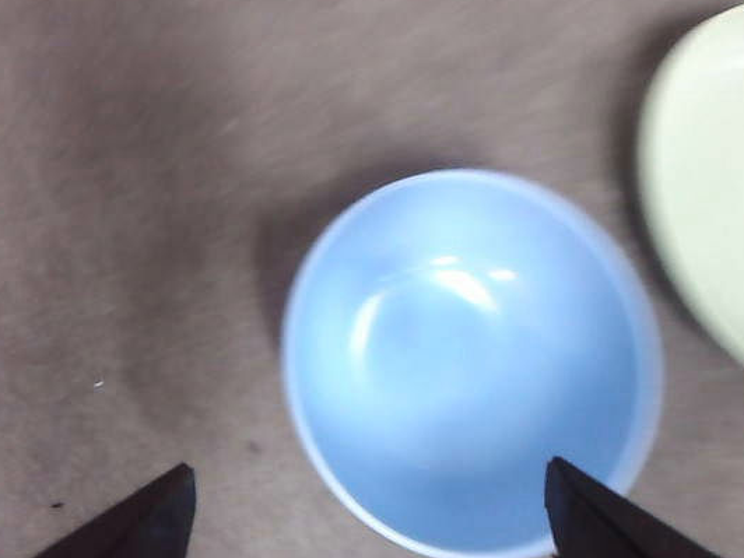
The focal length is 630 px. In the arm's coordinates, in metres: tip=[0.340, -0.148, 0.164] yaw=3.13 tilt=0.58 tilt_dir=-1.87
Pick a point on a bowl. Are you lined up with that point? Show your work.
Bowl: pixel (473, 361)
Spot straight below the gripper: (327, 467)
Gap right in the image ≈ 0.068 m
Gap up in the image ≈ 0.043 m
Image right, in the arm's axes = (cos(yaw), sin(yaw)) = (cos(3.13), sin(3.13)) = (-1.000, 0.012)
Image up, in the arm's axes = (-sin(yaw), cos(yaw)) = (-0.012, -1.000)
Move = gap right * image right + gap up * image up = 0.068 * (-1.000, 0.012) + 0.043 * (-0.012, -1.000) = (-0.069, -0.042) m
Target = tip + move = (0.340, -0.148) + (-0.069, -0.042) = (0.271, -0.190) m
Distance to move = sqrt((-0.069)^2 + (-0.042)^2) = 0.081 m
Lined up (within 0.02 m)? 0.081 >= 0.02, so no
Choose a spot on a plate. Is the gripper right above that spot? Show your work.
Plate: pixel (740, 188)
Spot straight below the gripper: (327, 467)
Gap right in the image ≈ 0.207 m
Gap up in the image ≈ 0.131 m
Image right, in the arm's axes = (cos(yaw), sin(yaw)) = (cos(3.13), sin(3.13)) = (-1.000, 0.012)
Image up, in the arm's axes = (-sin(yaw), cos(yaw)) = (-0.012, -1.000)
Move = gap right * image right + gap up * image up = 0.207 * (-1.000, 0.012) + 0.131 * (-0.012, -1.000) = (-0.209, -0.129) m
Target = tip + move = (0.340, -0.148) + (-0.209, -0.129) = (0.131, -0.277) m
Distance to move = sqrt((-0.209)^2 + (-0.129)^2) = 0.246 m
Lined up (within 0.02 m)? 0.246 >= 0.02, so no
